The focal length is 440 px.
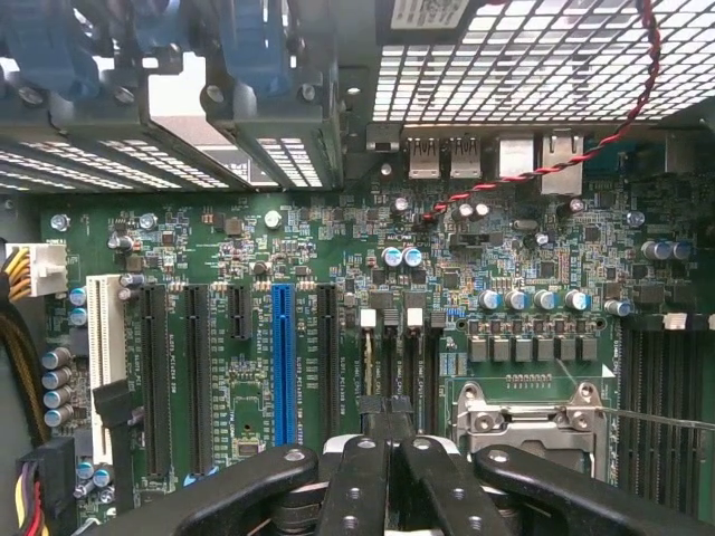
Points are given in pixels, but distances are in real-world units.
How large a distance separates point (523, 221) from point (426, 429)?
10.8 centimetres

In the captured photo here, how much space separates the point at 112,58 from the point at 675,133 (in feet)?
0.665

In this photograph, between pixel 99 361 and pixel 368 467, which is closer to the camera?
pixel 368 467

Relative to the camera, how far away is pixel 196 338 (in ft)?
0.671

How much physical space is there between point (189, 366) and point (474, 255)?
14.4 cm

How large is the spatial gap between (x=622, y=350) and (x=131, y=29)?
0.750 ft

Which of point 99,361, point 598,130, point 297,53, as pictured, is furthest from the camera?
point 99,361

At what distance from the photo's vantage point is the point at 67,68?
8.7 cm

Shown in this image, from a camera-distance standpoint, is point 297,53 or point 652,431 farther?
point 652,431

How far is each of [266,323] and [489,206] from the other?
0.119 metres

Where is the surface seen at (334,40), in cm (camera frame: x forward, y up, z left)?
(9.8, 5.2, 0.5)

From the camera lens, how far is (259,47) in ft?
0.275

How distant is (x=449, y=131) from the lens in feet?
0.581

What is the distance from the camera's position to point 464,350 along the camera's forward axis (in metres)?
0.209

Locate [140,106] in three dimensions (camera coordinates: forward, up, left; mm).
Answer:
(98, 38, 49)

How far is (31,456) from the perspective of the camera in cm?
19.3

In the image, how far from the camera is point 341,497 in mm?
82

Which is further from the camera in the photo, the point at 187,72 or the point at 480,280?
the point at 480,280

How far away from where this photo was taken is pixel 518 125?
0.559 ft

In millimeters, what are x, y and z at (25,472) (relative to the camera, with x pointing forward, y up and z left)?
(185, -85, 141)

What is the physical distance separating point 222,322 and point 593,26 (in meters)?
0.180

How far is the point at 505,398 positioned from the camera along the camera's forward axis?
21.1 cm

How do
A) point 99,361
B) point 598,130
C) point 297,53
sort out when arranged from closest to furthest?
point 297,53 → point 598,130 → point 99,361
